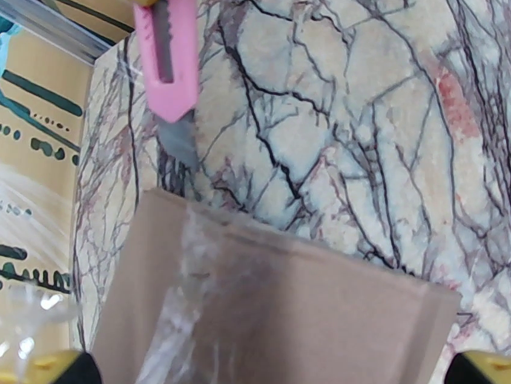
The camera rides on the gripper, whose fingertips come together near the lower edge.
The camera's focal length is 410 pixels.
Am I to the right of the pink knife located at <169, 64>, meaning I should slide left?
yes
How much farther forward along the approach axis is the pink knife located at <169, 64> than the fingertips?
roughly 93 millimetres
